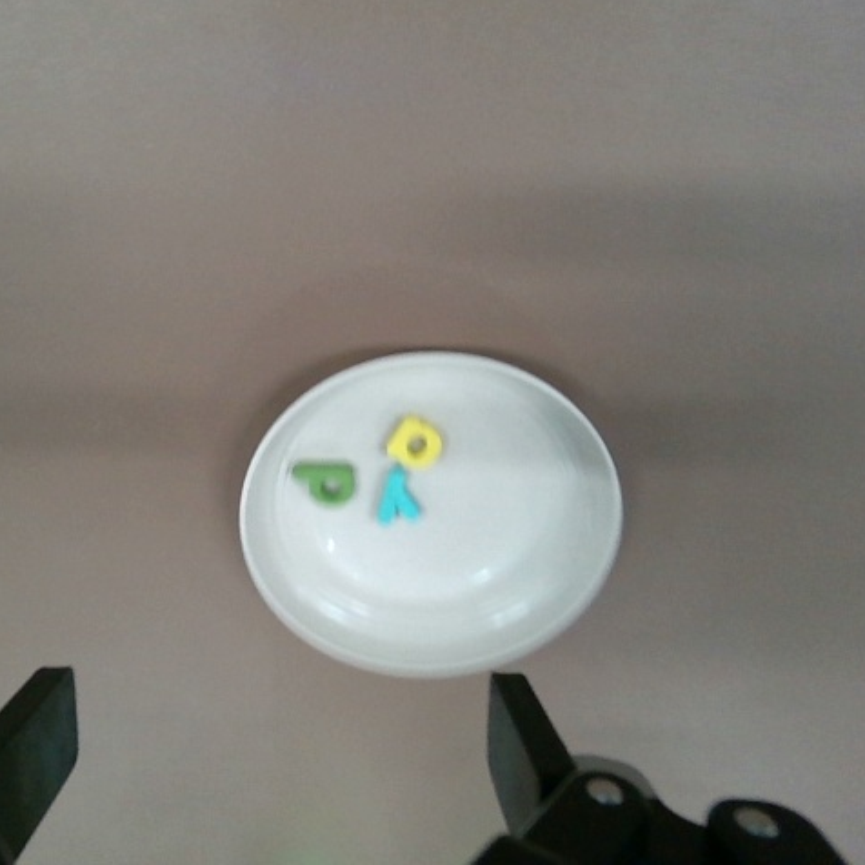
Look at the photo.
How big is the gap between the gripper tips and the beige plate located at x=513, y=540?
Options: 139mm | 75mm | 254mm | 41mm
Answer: 254mm
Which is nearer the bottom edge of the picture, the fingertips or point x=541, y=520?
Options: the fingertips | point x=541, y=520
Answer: the fingertips
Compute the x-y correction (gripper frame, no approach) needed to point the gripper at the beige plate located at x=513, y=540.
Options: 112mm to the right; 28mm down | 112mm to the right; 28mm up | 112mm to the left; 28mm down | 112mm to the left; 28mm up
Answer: 112mm to the right; 28mm down
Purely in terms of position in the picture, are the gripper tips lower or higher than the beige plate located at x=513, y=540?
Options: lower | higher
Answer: lower
